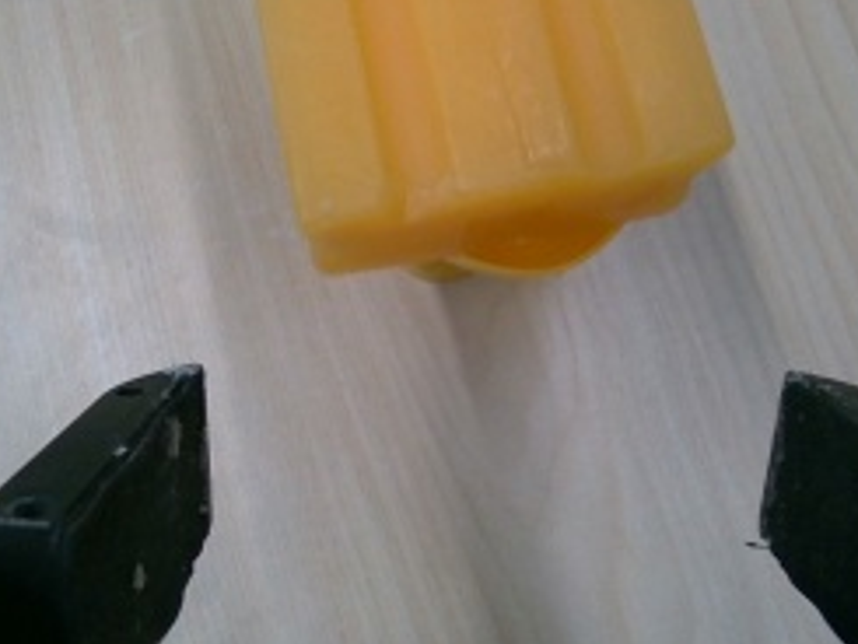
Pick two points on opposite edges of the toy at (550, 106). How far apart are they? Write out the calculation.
Actual span ≈ 7.2 cm
Opposite edges: (274, 106), (723, 106)
Span in the image = 723 − 274 = 449 px
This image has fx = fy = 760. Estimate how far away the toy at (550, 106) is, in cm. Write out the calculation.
Distance from the camera = focal length × actual span / span in the image = 760 × 7.2 / 449 = 12.2 cm
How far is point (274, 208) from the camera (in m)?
0.21
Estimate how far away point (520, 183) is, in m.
0.12
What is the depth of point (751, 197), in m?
0.21
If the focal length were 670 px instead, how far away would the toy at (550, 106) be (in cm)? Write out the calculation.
Distance from the camera = focal length × actual span / span in the image = 670 × 7.2 / 449 = 10.7 cm
